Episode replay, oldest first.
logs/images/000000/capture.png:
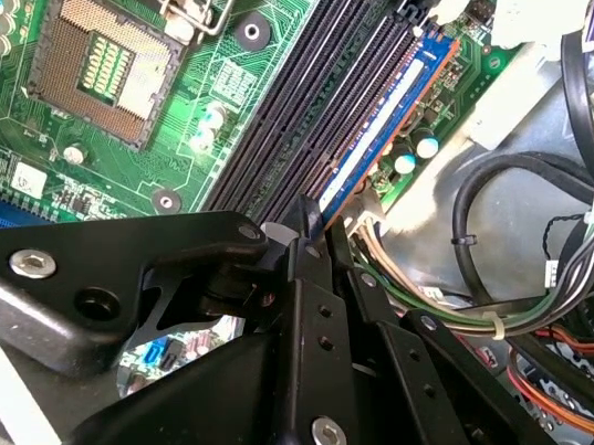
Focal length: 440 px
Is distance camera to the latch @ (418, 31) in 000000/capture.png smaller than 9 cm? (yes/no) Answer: No
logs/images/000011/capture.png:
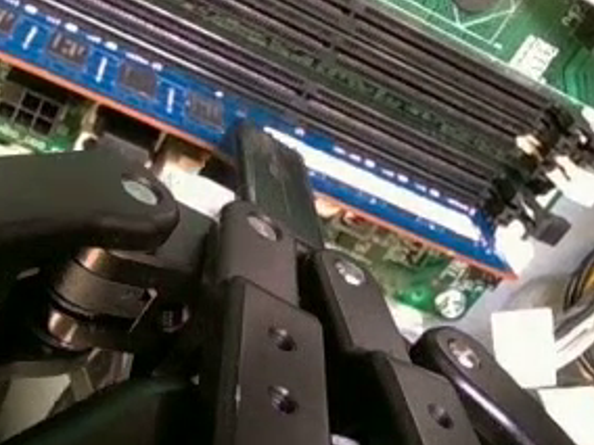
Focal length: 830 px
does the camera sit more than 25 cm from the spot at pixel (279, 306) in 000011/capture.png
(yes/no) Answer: No
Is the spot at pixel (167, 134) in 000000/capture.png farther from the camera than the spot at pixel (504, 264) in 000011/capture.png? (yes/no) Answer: No
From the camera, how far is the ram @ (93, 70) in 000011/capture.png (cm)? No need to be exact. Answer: 16 cm
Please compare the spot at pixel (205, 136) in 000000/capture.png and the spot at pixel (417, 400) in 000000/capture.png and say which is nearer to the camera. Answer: The spot at pixel (417, 400) in 000000/capture.png
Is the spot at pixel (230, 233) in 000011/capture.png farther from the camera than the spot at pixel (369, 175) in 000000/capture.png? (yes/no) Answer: No
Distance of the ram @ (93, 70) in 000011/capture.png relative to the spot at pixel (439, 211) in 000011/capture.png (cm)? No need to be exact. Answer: 9 cm
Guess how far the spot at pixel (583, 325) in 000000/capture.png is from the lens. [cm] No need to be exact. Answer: 18 cm
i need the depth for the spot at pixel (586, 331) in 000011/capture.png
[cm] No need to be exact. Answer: 22 cm
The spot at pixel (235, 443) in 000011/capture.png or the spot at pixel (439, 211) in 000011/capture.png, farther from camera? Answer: The spot at pixel (439, 211) in 000011/capture.png
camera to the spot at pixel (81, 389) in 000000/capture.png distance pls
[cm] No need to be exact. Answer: 6 cm
